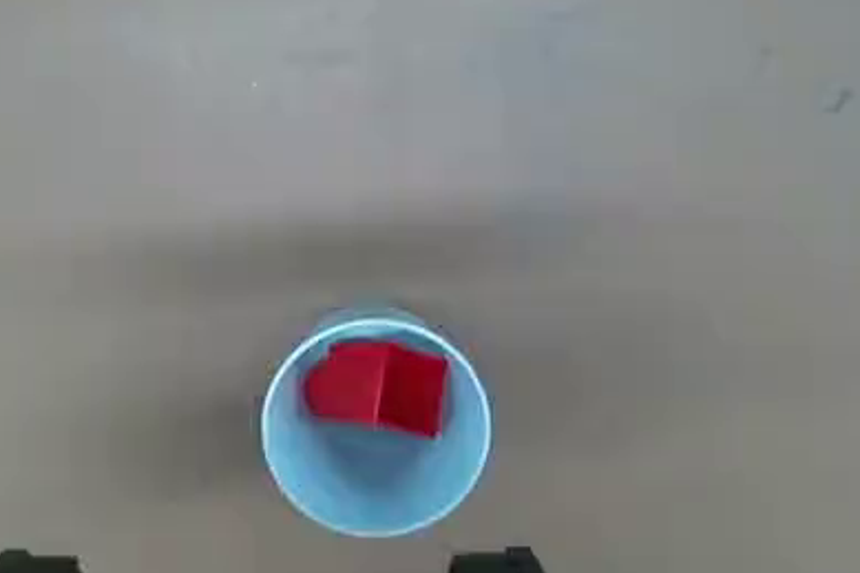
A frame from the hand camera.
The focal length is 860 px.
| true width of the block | 3.1 cm |
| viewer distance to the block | 31.0 cm |
